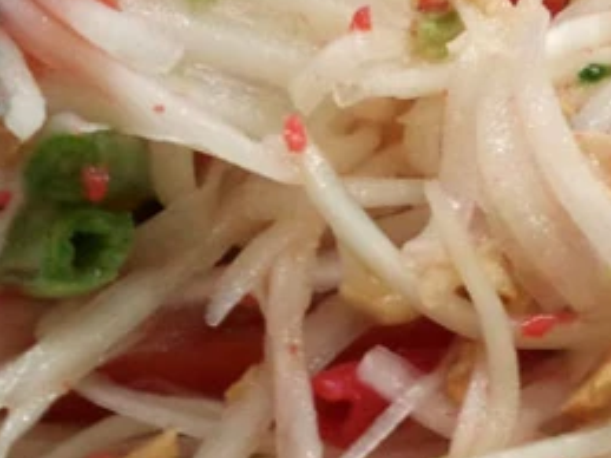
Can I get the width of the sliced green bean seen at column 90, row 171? 9 mm.
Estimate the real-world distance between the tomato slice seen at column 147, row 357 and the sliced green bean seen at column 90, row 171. 29 mm.
